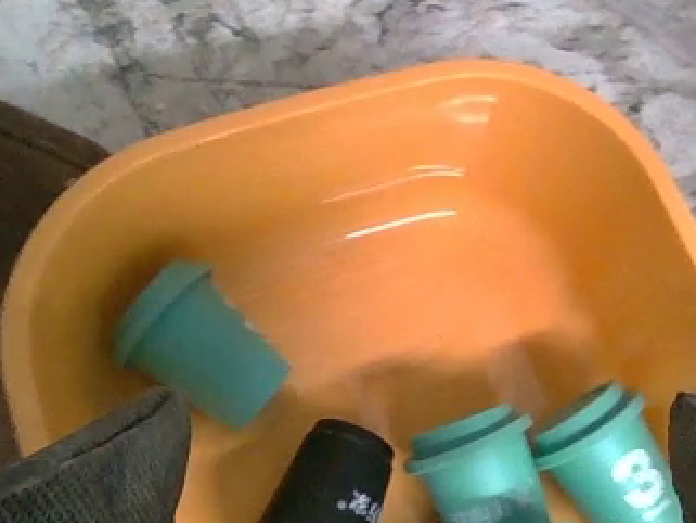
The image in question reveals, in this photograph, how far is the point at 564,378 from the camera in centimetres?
25.1

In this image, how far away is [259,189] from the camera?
9.27 inches

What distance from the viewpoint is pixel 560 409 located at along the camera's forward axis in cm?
24.7

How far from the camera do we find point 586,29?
1.000ft

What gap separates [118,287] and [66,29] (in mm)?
109

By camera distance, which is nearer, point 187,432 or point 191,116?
point 187,432

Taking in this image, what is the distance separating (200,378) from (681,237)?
0.419 ft

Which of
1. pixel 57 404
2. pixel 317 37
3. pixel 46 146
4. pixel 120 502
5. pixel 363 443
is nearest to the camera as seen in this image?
pixel 120 502

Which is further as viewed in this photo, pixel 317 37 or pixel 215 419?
pixel 317 37

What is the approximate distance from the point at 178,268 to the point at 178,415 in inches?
3.39

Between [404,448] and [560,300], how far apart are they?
6.6cm

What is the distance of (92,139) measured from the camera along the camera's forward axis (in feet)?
0.92

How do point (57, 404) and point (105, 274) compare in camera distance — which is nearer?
point (57, 404)

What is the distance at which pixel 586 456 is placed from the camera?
21.7 centimetres

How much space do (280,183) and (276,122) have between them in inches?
1.07

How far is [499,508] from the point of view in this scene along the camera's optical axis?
21.2cm

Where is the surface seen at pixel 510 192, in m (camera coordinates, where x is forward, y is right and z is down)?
(0.257, 0.050, -0.021)

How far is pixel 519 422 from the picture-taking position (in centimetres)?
21.6

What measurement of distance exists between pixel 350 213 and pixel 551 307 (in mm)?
68

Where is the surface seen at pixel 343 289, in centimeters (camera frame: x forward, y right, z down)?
(25.8, -0.1, 0.9)

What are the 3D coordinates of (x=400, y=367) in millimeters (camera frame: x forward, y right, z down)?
(251, 16, 32)

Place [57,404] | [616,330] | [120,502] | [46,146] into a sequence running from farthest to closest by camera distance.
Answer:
[46,146] → [616,330] → [57,404] → [120,502]

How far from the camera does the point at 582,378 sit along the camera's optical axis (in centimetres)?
25.0
